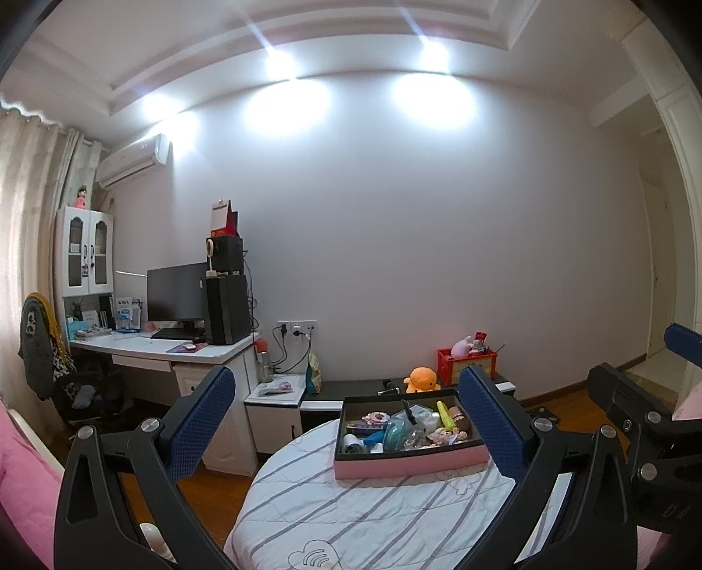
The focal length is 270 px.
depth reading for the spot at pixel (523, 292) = 5 feet
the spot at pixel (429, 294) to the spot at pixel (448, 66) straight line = 6 feet
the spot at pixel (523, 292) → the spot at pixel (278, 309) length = 5 feet
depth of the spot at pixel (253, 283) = 5 feet
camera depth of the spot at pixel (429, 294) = 5 feet
